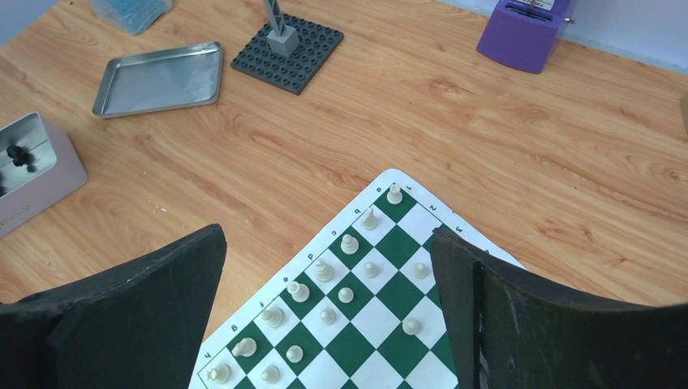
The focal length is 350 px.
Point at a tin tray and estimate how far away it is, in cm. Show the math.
Location: (163, 80)
Endpoints: (98, 91), (220, 71)
Apparent span = sqrt((220 - 98)^2 + (91 - 71)^2) = 124 px
True span: about 19.8 cm
Depth = focal length * true span / apparent span = 350 * 19.8 / 124 = 55.9 cm
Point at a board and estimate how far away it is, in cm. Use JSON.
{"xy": [362, 354], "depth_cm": 34.3}
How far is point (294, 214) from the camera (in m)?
0.417
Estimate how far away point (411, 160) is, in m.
0.430
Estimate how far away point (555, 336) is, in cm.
6.2
